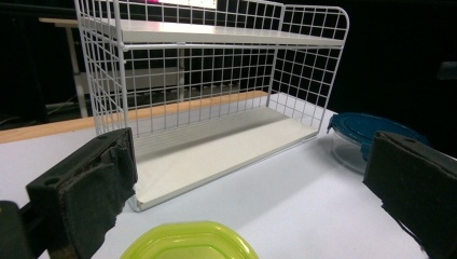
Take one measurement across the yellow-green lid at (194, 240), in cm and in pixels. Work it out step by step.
Physical size ≈ 8.5 cm
Opposite edges: (136, 240), (245, 240)
Size in pixels = 245 - 136 = 109 px
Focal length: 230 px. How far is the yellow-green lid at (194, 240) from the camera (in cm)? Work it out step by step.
Depth = focal length × physical size / size in pixels = 230 × 8.5 / 109 = 17.9 cm
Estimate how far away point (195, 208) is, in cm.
29.1
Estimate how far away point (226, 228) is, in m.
0.20
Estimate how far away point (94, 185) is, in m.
0.06
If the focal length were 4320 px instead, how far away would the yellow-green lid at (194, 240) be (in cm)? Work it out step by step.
Depth = focal length × physical size / size in pixels = 4320 × 8.5 / 109 = 336.9 cm
